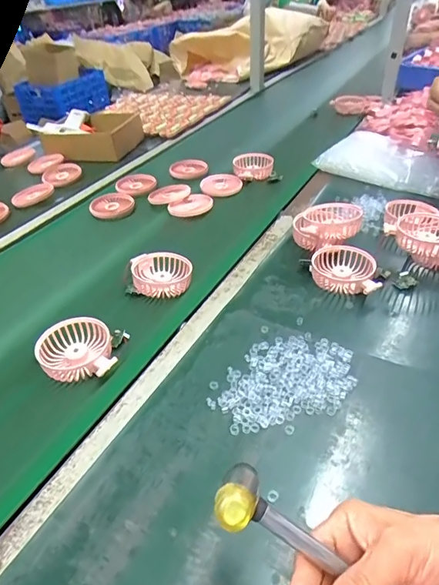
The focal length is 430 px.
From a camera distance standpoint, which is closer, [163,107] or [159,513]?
[159,513]

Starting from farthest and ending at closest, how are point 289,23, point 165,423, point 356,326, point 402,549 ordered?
point 289,23, point 356,326, point 165,423, point 402,549

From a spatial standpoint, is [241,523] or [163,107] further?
[163,107]

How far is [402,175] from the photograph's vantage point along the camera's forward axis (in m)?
0.842

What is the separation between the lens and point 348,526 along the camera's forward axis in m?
0.280

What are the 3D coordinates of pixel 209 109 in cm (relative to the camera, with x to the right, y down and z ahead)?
(-3.0, -53.4, 125.5)

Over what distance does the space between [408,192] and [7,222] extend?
789 millimetres

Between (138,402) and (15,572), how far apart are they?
183 millimetres

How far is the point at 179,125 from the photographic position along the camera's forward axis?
46.47 inches

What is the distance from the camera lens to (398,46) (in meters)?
1.231

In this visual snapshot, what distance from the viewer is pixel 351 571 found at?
0.248 metres

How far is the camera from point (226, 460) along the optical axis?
41.9 centimetres

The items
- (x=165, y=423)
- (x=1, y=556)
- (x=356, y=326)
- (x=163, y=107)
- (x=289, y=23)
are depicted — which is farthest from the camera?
(x=289, y=23)

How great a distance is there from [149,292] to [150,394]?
18.7 cm

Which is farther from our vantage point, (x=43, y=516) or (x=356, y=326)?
(x=356, y=326)

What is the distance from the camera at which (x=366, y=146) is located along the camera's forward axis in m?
0.908

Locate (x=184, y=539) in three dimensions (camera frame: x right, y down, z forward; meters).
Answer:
(-0.030, 0.211, 0.366)

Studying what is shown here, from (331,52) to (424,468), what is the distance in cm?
198.1

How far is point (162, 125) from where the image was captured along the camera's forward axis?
1187mm

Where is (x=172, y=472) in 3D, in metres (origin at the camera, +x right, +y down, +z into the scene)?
(-0.046, 0.173, 0.413)

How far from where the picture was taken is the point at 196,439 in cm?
43.8

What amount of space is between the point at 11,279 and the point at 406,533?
2.298 feet

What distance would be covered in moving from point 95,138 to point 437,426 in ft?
2.999
